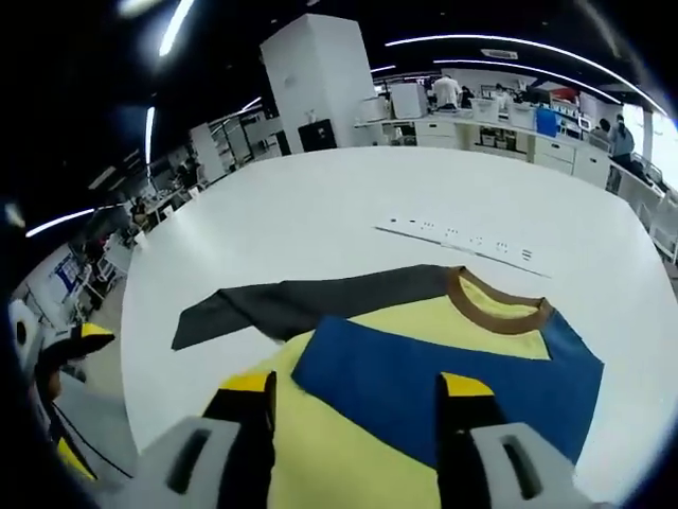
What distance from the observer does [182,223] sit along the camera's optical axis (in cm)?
81.7

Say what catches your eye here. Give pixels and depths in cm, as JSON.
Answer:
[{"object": "brown ribbed collar", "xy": [498, 306], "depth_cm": 20.5}, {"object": "grey sleeve", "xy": [308, 302], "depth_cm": 26.4}]

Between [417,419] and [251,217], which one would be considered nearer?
[417,419]

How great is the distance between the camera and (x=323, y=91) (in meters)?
1.959

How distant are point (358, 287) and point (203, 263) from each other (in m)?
0.389

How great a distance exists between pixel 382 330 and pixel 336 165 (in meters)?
0.706

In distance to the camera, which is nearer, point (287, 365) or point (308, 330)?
point (287, 365)

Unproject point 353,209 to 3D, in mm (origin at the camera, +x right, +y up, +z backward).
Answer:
(5, 128, -448)

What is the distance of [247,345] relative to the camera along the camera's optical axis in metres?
0.247

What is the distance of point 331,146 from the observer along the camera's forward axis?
7.558 feet

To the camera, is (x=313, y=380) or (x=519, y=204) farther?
(x=519, y=204)

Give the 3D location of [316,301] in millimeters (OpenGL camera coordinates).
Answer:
(-42, -36, -264)

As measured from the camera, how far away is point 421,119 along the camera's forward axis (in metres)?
1.686

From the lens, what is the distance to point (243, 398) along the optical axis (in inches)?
2.79

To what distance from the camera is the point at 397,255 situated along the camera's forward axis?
31.3 centimetres

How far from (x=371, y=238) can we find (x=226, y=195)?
0.899m

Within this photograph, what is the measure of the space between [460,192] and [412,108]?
6.396 ft

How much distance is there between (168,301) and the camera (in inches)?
14.20
